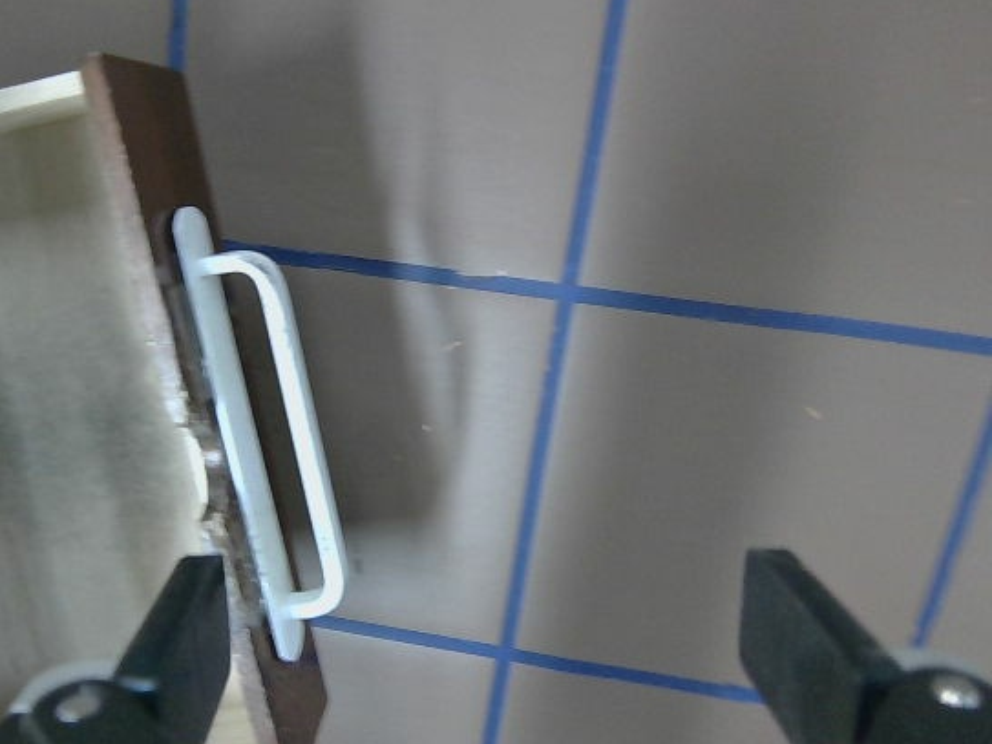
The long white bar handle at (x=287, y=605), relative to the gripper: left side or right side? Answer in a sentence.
For alignment with the long white bar handle at (x=287, y=605), the direction of travel is left.
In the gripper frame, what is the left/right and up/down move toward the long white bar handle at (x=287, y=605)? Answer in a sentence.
The alignment correction needed for the long white bar handle at (x=287, y=605) in the gripper frame is 7.3cm to the left and 10.7cm down.
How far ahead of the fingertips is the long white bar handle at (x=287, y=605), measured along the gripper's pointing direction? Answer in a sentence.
The along-axis distance from the fingertips to the long white bar handle at (x=287, y=605) works out to 18.6cm.
